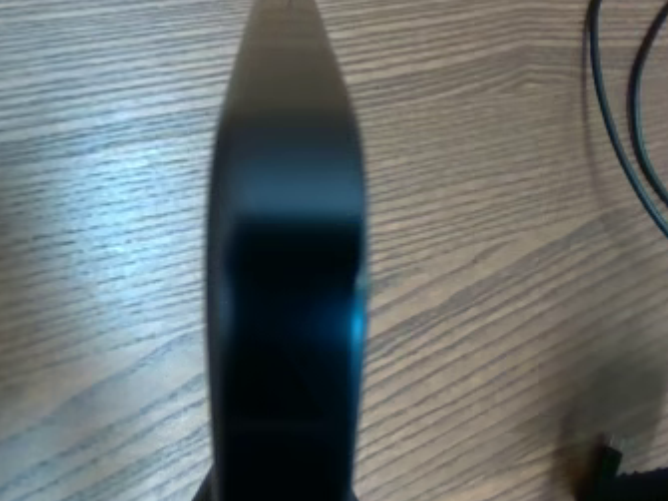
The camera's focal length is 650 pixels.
How far off is the spot at (649,70) from whoever took this picture? Reply in plain English.
Estimated at 41.6 cm.

What depth does the camera see the spot at (407,476) at? Reply in plain English.
I'd say 32.7 cm.

depth of the spot at (501,90)
Reply in plain English.
Close to 36.0 cm.

Let me check the distance from the spot at (407,476) to the spot at (52,364). Reply in plain English.
18.1 cm

I'd like the distance from the camera to the spot at (437,422). Reply in plain English.
Estimated at 33.6 cm.

Which is further off, the spot at (322,212) or the spot at (52,364)? Reply in plain English.
Looks like the spot at (52,364).

How much distance lies between the spot at (136,164) and the spot at (322,212), point to point? Reply in plain English.
Estimated: 23.6 cm.

